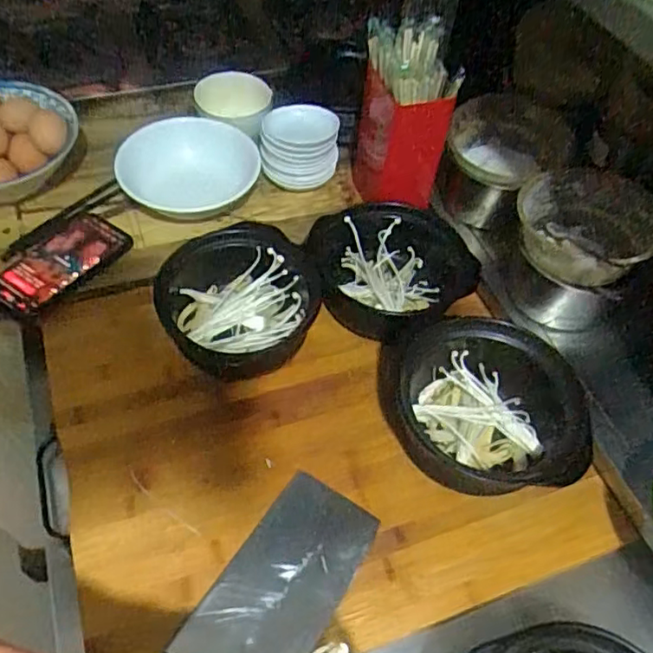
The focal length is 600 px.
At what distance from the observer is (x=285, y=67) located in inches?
34.67

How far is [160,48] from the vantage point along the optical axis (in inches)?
29.57

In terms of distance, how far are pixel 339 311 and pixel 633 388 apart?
313 millimetres

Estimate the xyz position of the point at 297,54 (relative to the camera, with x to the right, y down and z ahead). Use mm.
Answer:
(-41, -384, 849)

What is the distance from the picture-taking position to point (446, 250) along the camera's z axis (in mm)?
709

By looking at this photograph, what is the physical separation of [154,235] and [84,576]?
39.9 cm

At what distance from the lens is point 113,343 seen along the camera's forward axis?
2.136 ft

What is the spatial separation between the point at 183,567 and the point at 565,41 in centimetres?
70.0

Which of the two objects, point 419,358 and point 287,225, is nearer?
point 419,358

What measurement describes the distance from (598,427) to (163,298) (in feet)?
1.59

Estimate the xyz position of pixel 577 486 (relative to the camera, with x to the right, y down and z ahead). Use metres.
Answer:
(0.244, 0.156, 0.587)

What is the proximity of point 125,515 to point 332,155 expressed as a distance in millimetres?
489

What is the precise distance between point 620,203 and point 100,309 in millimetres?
596

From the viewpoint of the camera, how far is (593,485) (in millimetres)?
588

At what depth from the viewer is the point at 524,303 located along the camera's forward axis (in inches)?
26.56

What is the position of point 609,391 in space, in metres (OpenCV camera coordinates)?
(0.296, 0.069, 0.631)

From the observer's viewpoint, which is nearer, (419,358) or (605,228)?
(419,358)

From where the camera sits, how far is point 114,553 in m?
0.52

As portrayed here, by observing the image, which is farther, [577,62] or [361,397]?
[577,62]

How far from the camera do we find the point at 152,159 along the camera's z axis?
782 millimetres

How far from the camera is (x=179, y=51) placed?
0.78 m

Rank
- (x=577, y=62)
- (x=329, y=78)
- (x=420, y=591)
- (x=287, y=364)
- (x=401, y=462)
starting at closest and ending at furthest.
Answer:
(x=420, y=591), (x=401, y=462), (x=287, y=364), (x=577, y=62), (x=329, y=78)

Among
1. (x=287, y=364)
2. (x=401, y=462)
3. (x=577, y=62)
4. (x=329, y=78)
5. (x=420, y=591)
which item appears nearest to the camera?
(x=420, y=591)
